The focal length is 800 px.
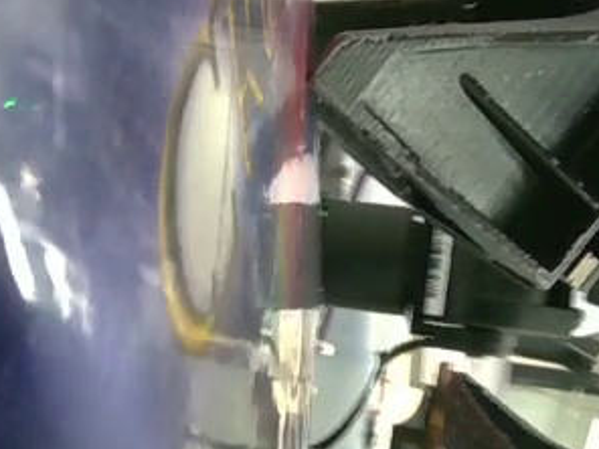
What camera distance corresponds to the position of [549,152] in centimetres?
19.4

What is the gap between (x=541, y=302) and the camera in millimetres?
405

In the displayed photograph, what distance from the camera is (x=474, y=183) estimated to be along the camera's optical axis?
7.35 inches

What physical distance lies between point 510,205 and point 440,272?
0.733ft

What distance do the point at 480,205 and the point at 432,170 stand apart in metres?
0.02

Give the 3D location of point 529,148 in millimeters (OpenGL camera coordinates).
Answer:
(55, 18, -191)

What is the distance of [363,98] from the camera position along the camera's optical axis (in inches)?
6.61

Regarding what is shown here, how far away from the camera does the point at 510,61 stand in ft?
0.59

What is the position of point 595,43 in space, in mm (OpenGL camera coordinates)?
(69, 42, -187)

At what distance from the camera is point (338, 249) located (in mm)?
438

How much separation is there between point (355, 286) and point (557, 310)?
0.11m

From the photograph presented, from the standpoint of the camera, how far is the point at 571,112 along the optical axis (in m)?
0.19

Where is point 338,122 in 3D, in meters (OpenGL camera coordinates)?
(0.008, 0.022, -0.172)

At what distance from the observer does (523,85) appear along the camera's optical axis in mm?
185

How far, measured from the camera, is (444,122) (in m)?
0.18
